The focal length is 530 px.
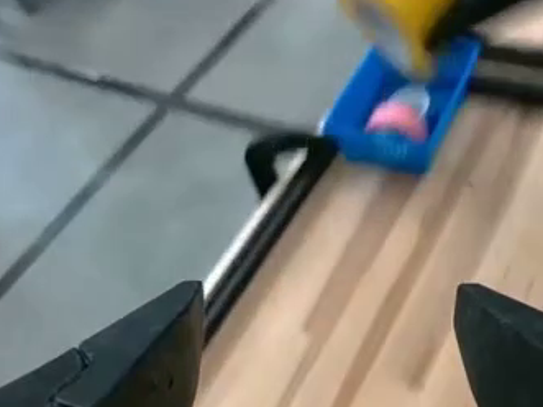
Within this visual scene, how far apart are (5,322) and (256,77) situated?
1.32 m

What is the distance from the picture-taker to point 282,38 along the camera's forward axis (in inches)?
94.08

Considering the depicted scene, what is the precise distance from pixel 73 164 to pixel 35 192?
181mm

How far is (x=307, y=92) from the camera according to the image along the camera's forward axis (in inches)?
82.00

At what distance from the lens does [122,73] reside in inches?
100.02

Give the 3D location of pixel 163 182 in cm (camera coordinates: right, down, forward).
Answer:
(-39.4, -7.3, 195.3)

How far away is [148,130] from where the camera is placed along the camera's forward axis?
219.4 cm

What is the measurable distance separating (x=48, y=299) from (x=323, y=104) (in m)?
1.18

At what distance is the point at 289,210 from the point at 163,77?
2.02 meters

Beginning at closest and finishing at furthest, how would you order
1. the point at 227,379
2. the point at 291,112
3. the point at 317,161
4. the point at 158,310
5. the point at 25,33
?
the point at 158,310 → the point at 227,379 → the point at 317,161 → the point at 291,112 → the point at 25,33

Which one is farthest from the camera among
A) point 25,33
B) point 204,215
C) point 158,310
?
point 25,33

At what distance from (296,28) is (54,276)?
1467 millimetres

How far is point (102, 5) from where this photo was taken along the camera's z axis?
306.1 centimetres

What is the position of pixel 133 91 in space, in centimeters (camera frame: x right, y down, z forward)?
(-61.4, -50.0, 240.5)

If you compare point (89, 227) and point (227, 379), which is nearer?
point (227, 379)

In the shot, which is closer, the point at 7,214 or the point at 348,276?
the point at 348,276

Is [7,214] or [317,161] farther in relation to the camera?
[7,214]

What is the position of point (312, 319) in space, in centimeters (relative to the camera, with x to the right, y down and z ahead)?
(3.7, 10.3, 47.1)

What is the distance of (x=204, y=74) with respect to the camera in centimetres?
235.4

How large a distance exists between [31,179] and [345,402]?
80.86 inches

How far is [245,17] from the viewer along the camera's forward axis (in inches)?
101.88

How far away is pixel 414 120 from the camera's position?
0.52 metres

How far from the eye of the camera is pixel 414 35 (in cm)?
22.4
